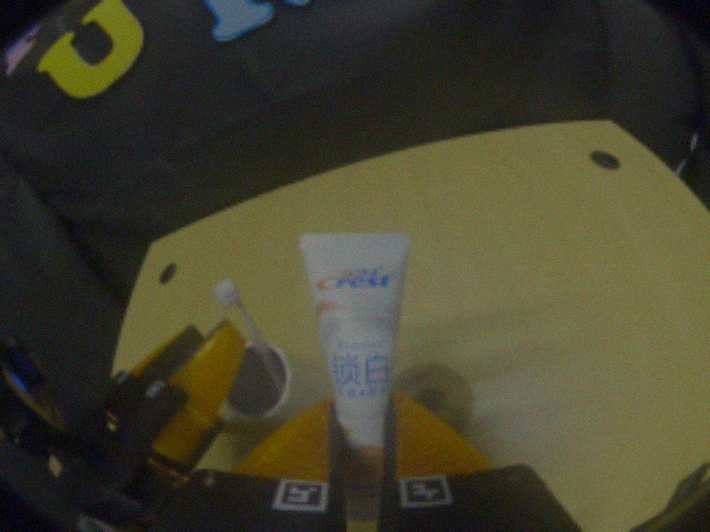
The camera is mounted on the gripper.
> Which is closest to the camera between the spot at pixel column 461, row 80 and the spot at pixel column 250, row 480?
The spot at pixel column 250, row 480
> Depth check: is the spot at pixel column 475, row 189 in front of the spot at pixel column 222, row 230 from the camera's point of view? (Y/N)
Y
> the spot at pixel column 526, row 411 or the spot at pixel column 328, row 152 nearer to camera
The spot at pixel column 526, row 411
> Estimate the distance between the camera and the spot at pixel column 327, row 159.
54.8 cm
